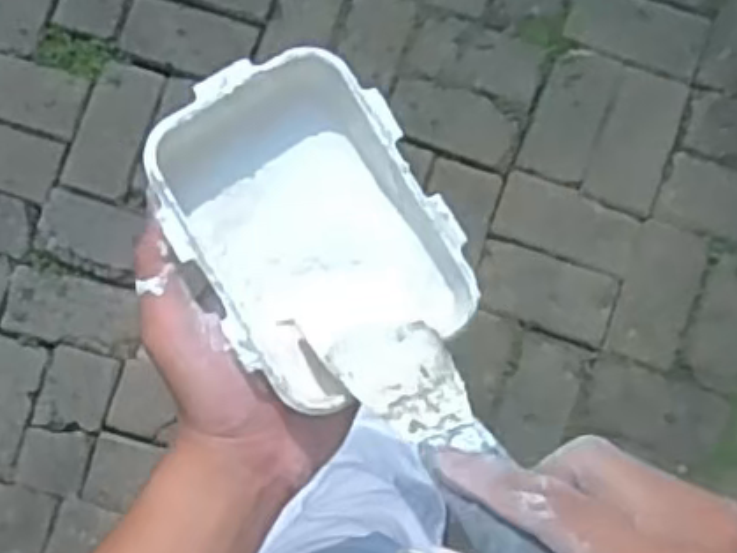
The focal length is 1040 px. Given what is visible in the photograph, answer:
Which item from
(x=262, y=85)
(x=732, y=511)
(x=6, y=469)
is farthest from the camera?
(x=6, y=469)

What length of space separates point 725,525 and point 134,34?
136.3 cm

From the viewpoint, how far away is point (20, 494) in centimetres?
142.9

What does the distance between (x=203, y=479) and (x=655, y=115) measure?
122.6 centimetres

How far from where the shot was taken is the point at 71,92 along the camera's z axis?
1.522 m

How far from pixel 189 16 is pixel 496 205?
1.732 ft

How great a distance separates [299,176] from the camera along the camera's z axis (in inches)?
18.40

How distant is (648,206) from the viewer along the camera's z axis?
58.64 inches

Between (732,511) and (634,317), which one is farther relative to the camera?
(634,317)

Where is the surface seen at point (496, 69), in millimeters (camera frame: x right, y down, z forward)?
(186, -300, 1529)

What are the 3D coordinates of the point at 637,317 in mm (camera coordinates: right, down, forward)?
(376, 58, 1468)

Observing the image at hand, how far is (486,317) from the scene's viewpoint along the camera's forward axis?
1.442 metres

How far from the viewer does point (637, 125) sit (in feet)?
4.958

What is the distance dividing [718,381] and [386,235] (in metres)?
1.105

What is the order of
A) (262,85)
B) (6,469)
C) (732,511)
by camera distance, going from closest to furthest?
(732,511)
(262,85)
(6,469)

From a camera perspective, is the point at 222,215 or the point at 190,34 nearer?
the point at 222,215

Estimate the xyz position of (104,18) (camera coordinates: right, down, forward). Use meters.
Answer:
(-0.389, -0.380, 1.535)

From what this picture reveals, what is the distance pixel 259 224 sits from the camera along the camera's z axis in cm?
46.5

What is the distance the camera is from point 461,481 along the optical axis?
0.349 m

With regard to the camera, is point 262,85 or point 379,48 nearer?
point 262,85

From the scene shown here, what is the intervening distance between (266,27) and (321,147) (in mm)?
1104

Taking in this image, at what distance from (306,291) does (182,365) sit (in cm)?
6.7

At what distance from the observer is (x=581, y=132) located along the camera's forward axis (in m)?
1.507
